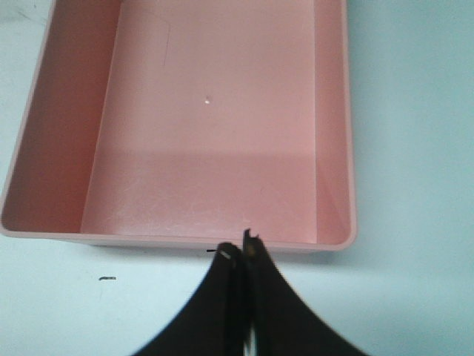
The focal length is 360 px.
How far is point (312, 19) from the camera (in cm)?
40.1
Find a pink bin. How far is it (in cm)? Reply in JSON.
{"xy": [187, 124], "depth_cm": 37.0}
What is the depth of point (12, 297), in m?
0.328
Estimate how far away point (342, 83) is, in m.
0.267
